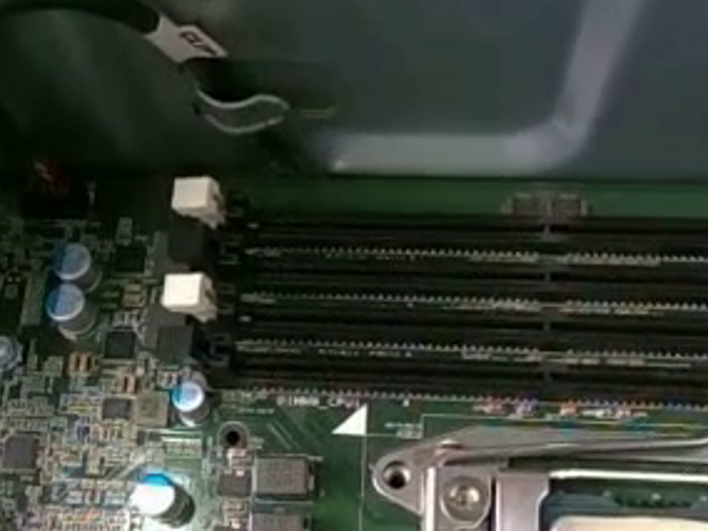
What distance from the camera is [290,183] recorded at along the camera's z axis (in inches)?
8.31

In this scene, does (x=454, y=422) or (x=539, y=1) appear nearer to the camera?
(x=539, y=1)

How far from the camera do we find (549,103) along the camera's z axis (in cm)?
19.3

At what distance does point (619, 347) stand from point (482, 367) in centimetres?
2.6

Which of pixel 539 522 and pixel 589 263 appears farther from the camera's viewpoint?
pixel 589 263

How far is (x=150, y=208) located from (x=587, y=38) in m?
0.093

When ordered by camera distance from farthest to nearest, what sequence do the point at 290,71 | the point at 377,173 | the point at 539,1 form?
the point at 377,173, the point at 290,71, the point at 539,1

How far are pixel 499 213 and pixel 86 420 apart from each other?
0.093 metres

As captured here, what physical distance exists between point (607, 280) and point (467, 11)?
60 millimetres

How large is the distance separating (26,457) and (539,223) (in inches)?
4.42

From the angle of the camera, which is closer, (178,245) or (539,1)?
(539,1)

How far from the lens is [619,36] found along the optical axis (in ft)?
0.560

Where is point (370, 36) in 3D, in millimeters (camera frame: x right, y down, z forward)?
(3, -39, 178)

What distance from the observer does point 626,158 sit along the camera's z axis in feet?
0.665

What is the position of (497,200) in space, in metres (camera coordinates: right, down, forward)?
(0.029, -0.013, 0.206)

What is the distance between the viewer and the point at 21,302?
0.669ft

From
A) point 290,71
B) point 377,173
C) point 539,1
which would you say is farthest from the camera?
point 377,173

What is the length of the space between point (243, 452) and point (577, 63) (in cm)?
9.3

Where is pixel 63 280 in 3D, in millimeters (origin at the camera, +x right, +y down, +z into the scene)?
(-58, 3, 198)

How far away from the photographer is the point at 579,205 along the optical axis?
20.5 centimetres

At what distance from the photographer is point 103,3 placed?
16.4 cm

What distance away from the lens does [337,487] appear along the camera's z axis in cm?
18.5

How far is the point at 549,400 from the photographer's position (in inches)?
7.47
